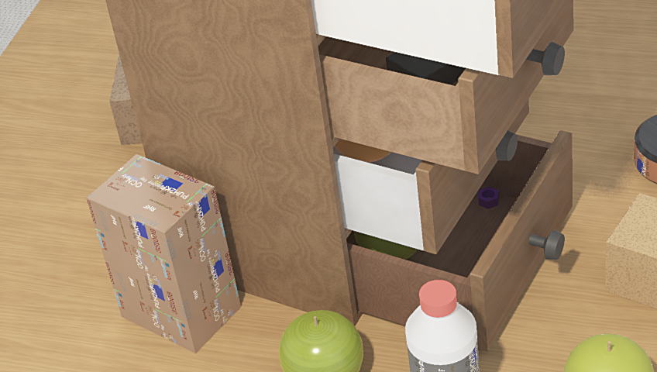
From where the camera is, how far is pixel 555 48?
1197 millimetres

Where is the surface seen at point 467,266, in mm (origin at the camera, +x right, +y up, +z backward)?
(131, -76, -1403)

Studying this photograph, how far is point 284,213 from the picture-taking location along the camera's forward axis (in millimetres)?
1318

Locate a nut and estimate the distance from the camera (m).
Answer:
[490,194], 1.469 m

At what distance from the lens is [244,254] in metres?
1.387

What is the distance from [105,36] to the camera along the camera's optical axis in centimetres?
177.5

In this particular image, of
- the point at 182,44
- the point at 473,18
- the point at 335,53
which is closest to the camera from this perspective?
the point at 473,18

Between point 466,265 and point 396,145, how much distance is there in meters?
0.234

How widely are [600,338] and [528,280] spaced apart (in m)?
0.147

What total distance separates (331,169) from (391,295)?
0.156m

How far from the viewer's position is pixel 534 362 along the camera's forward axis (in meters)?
1.320

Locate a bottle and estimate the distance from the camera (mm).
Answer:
(442,332), 1213 mm

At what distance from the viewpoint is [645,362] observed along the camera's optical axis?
1231mm

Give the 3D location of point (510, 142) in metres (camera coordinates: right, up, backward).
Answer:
(0.158, 0.038, -1.287)

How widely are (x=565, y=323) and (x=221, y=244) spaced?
319 mm

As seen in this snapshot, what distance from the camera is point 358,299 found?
4.495 feet

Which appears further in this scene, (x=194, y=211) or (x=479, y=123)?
(x=194, y=211)

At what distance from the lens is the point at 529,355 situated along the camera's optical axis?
1.327 m
